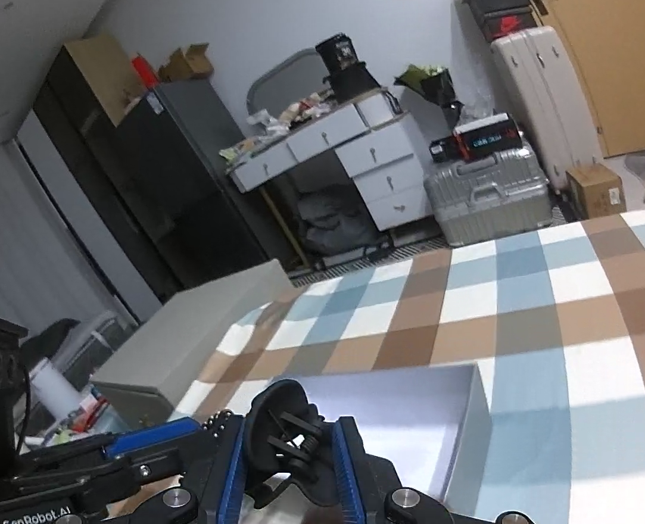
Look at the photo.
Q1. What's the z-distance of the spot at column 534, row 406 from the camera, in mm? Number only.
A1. 222

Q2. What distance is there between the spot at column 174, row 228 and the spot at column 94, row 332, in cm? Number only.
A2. 100.7

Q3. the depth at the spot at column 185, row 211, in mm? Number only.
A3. 2216

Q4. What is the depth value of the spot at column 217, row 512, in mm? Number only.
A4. 63

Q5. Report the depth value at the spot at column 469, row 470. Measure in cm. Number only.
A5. 17.1

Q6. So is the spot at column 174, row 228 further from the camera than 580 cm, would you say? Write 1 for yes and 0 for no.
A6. 0

